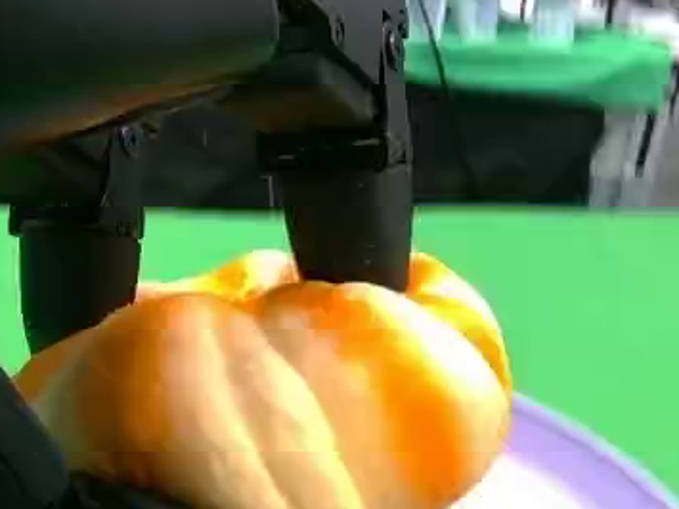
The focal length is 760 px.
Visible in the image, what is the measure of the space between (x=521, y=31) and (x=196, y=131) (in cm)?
38.3

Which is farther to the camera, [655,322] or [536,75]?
[536,75]

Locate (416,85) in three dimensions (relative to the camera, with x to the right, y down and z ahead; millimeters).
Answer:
(79, -179, 804)

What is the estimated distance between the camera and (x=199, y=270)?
401 mm

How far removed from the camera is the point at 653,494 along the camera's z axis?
0.21m

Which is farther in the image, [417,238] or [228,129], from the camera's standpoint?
[228,129]

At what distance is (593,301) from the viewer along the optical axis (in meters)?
0.40

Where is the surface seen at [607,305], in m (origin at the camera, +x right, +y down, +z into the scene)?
(0.138, 0.027, 0.398)

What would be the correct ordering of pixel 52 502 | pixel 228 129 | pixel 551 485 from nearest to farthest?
pixel 52 502 < pixel 551 485 < pixel 228 129

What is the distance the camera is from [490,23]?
33.01 inches

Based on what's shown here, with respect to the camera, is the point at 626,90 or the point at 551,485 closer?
the point at 551,485

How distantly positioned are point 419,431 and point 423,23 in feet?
2.42

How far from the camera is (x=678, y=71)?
0.85 metres

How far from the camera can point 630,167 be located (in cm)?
87.4

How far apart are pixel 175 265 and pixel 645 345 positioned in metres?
0.24

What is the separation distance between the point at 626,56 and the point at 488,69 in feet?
0.49

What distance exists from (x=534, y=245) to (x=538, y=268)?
44 mm

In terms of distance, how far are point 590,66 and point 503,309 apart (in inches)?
20.73

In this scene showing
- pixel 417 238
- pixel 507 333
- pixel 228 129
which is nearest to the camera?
pixel 507 333

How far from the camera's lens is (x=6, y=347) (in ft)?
1.01

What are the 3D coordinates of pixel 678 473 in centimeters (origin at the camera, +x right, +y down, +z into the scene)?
(11.5, 7.5, 26.2)

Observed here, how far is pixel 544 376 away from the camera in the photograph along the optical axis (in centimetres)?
32.0

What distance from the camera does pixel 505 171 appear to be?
85.1 centimetres
